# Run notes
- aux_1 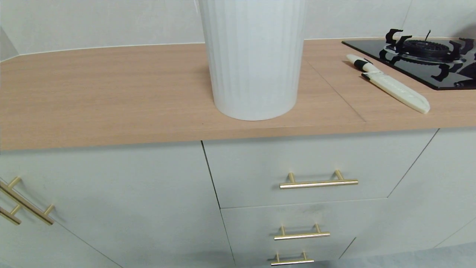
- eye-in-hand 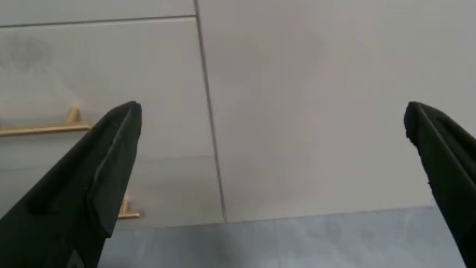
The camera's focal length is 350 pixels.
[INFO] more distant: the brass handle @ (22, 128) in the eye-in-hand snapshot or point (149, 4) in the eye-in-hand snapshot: the brass handle @ (22, 128) in the eye-in-hand snapshot
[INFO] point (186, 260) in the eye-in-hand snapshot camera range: 775mm
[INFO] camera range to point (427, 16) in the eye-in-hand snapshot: 361mm
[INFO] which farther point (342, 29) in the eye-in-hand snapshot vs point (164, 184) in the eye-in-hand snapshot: point (164, 184) in the eye-in-hand snapshot
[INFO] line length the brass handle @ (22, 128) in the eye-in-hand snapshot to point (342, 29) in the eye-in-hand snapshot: 392mm
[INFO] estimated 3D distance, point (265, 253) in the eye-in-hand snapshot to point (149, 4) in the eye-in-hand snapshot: 604mm
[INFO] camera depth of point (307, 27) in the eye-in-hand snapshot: 364mm
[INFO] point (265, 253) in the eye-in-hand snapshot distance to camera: 775mm
